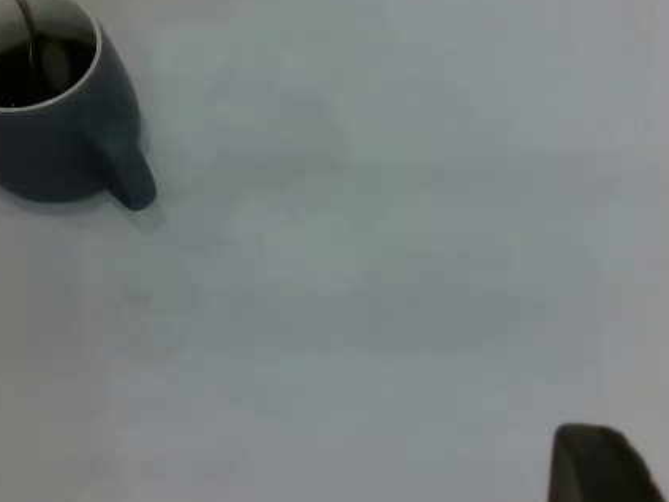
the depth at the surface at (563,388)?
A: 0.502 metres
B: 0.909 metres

A

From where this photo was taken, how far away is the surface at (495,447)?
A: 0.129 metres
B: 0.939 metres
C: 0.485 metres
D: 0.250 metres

C

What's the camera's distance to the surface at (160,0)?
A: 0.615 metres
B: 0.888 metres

A

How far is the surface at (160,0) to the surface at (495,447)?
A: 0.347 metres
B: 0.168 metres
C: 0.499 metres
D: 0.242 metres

A

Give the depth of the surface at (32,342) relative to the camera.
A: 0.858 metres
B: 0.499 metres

B

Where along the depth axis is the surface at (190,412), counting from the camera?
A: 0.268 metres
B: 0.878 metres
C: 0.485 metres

C

